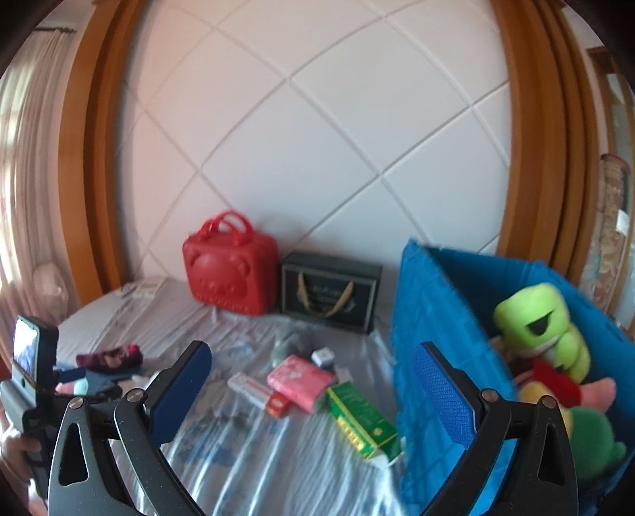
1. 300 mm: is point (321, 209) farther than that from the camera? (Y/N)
Y
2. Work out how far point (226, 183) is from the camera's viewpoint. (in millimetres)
About 713 mm
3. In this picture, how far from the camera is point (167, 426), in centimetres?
About 6.1 cm
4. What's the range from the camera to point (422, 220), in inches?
About 27.3 in
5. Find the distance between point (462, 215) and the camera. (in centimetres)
About 66.6 cm
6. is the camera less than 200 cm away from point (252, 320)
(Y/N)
Y
